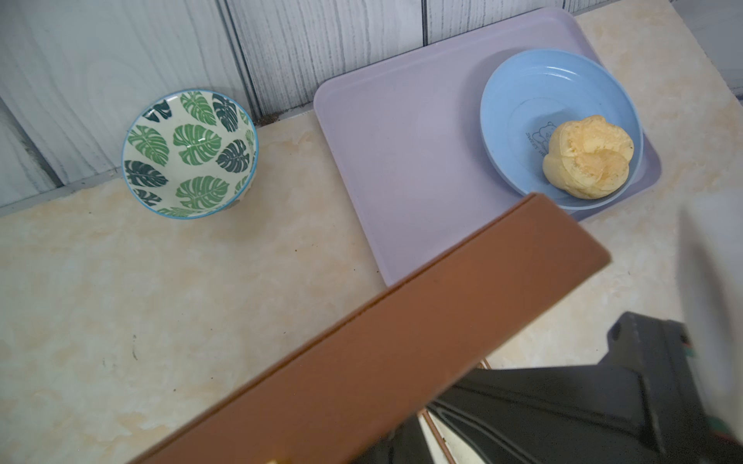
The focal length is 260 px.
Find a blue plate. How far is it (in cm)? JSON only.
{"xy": [548, 87], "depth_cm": 34.0}
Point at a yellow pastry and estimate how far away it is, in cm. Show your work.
Location: (592, 147)
Opposite edges: (576, 196), (603, 117)
Span in pixels = sqrt((603 - 576)^2 + (196 - 117)^2) = 83 px
Real span: about 9.1 cm
Distance from the camera = focal length * real span / span in pixels = 260 * 9.1 / 83 = 28.5 cm
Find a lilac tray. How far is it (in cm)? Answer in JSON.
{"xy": [398, 111], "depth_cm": 32.5}
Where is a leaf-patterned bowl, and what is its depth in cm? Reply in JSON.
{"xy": [189, 153], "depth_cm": 28.3}
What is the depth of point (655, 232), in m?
0.318
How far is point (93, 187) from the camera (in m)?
0.283
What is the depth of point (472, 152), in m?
0.321
